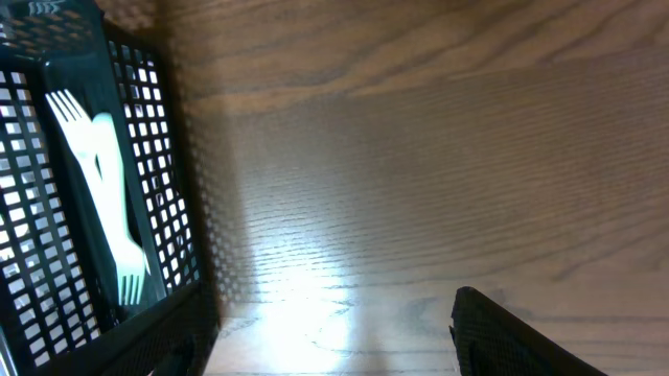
<question>How far is the black basket at x=68, y=52 from the tool's pointing line, up or down, in the wrist camera image (cm)?</question>
<answer>5.8 centimeters up</answer>
<question>Measured only along the gripper's pointing direction, how far away from the fingertips is the black basket at x=68, y=52 (cm)?</question>
<answer>Approx. 20.7 centimeters</answer>
<question>tool tip to the fork at x=89, y=135, distance please
Measure in cm.</question>
<answer>Approx. 27.9 centimeters</answer>
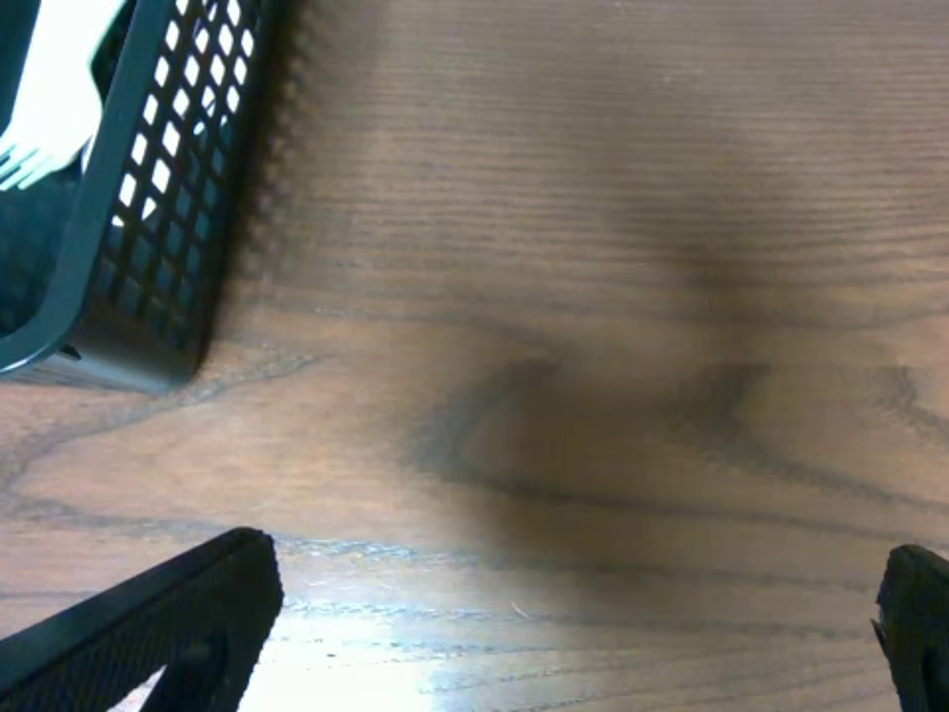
<question>How far is the fork from the tool's pointing line, up or down, in the wrist camera image (cm)?</question>
<answer>5.3 centimeters up</answer>
<question>Measured only along the gripper's pointing direction, how far away from the fingertips is the black basket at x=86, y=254 (cm)?</question>
<answer>Approx. 7.2 centimeters</answer>
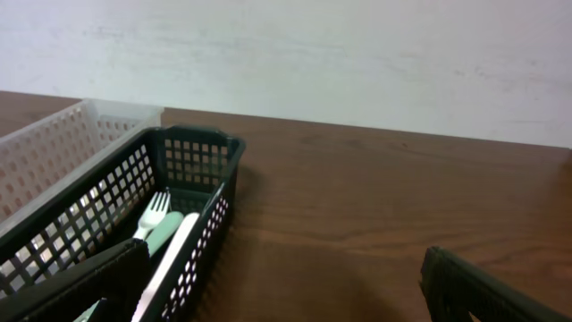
<question>Measured only along the gripper's pointing direction, how far away from the fingertips is the white basket at x=50, y=151 (cm)?</question>
<answer>Approx. 25.2 centimeters</answer>
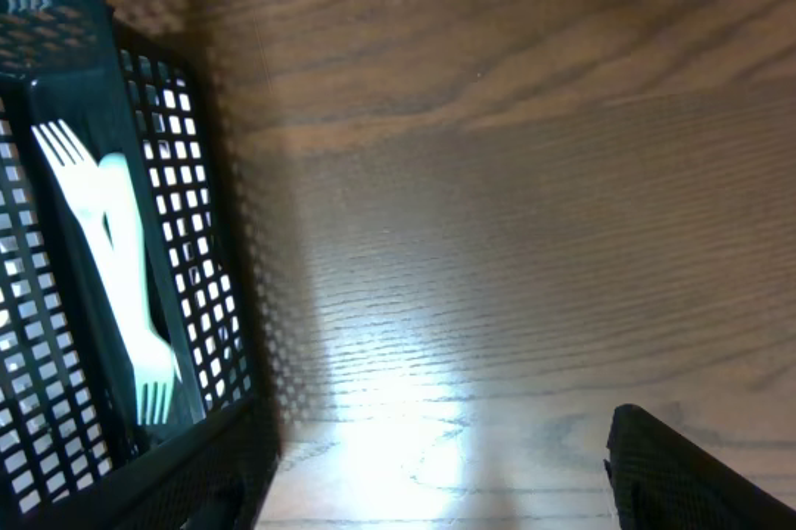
<question>Measured only along the gripper's pointing direction, how far away from the fingertips is the fork at x=96, y=186 (cm)?</question>
<answer>Approx. 19.4 centimeters</answer>
